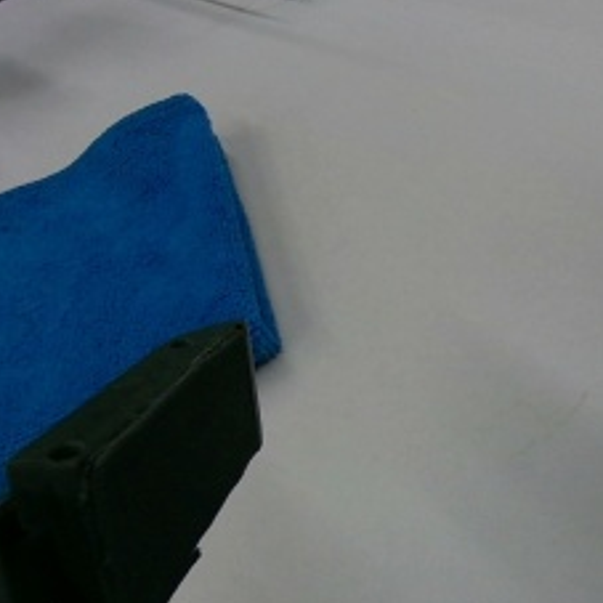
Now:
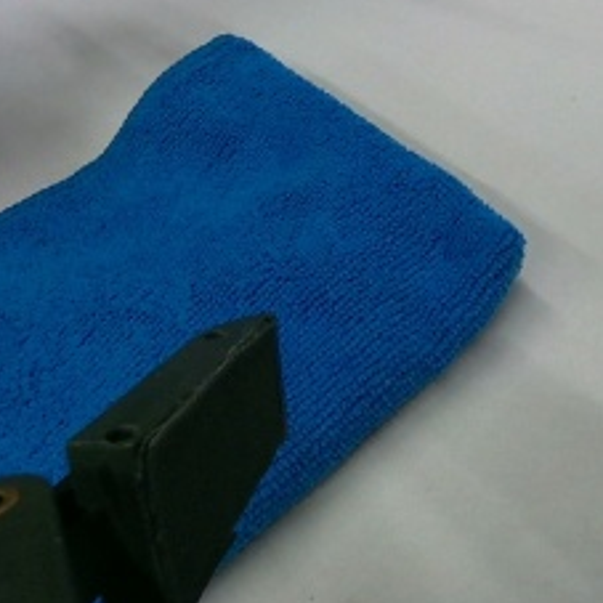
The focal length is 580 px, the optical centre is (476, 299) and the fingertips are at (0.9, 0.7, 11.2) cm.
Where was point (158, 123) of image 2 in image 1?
[107, 159]
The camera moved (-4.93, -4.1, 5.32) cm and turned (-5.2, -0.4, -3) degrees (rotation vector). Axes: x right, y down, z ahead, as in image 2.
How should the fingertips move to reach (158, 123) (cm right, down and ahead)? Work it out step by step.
In image 1: (107, 159)
Lens distortion: small
Corrected for the turn = (107, 159) rotated by (5.2, 0.4, 3) degrees = (112, 83)
Parallax in x = 112 - 158 = -46 px
Pixels from centre = 112 - 476 = -364 px
Depth = (focal length * move right - pixels from centre * move ahead) / parallax = (580 * (-4.93) - (-364) * 5.32) / (-46) = (-2859.4 - (-1936.48)) / (-46) = -922.92 / (-46) = 20.1 cm
Right of the camera = (x - centre x) * depth / focal length = (158 - 476) * 20.1 / 580 = -11.0 cm
Down from the camera = (y - centre y) * depth / focal length = (123 - 299) * 20.1 / 580 = -6.1 cm
Offset = (right, down, depth) - fingertips = (-11.0, -6.1, 20.1) - (0.9, 0.7, 11.2) = (-11.9, -6.8, 8.9) cm
Between the fingers? no
